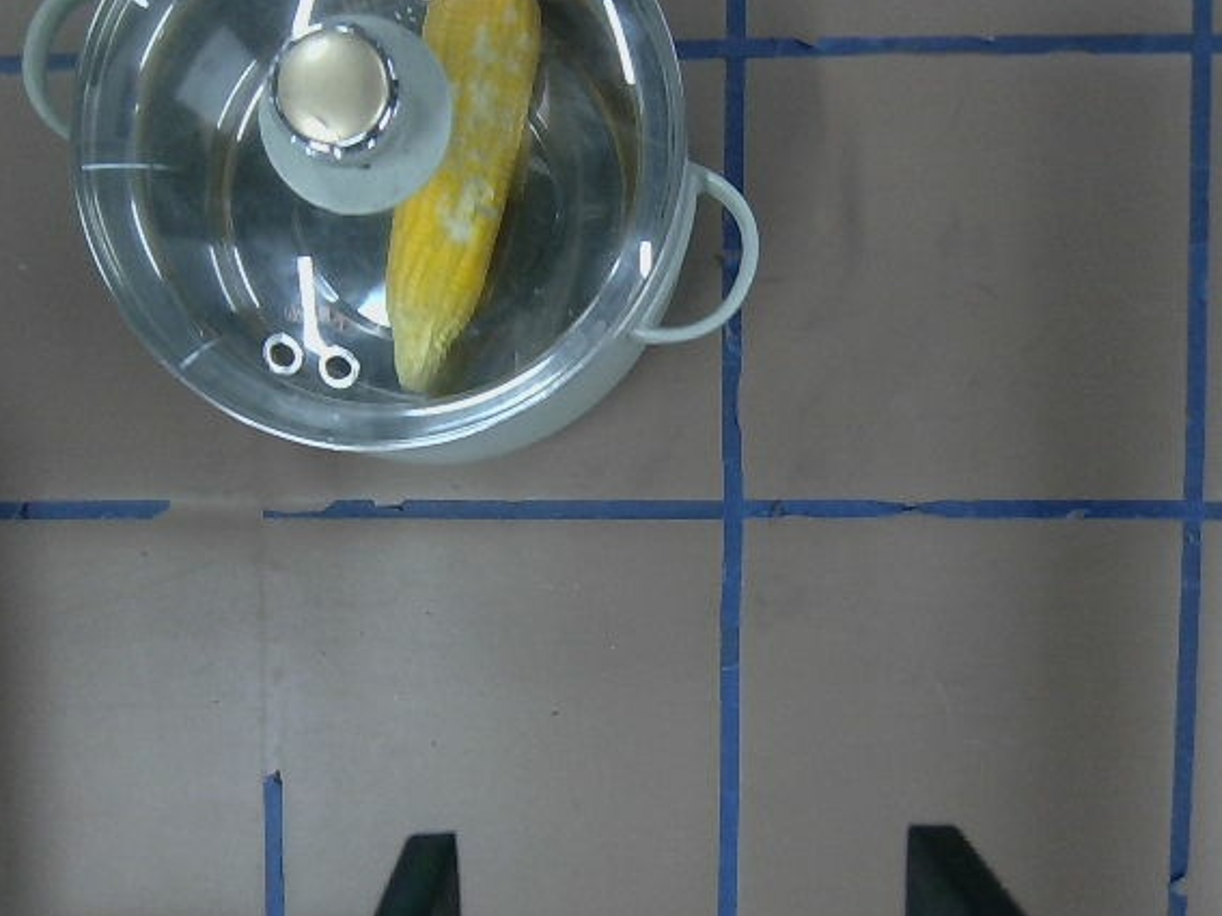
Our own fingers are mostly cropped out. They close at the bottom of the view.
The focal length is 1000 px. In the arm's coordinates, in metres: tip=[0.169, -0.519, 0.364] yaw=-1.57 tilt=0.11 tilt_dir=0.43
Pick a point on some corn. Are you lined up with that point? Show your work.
Corn: pixel (483, 35)
Where the gripper would land: (664, 624)
Gap right in the picture ≈ -0.074 m
Gap up in the picture ≈ 0.264 m
Picture right, in the arm's axes = (cos(yaw), sin(yaw)) = (cos(-1.57), sin(-1.57)) = (0.001, -1.000)
Picture up, in the arm's axes = (-sin(yaw), cos(yaw)) = (1.000, 0.001)
Move = gap right · picture right + gap up · picture up = -0.074 · (0.001, -1.000) + 0.264 · (1.000, 0.001) = (0.264, 0.074) m
Goal = tip + move = (0.169, -0.519) + (0.264, 0.074) = (0.433, -0.445) m
Length of the move = √(0.264² + 0.074²) = 0.274 m
Lined up (within 0.02 m)? 0.274 ≥ 0.02, so no
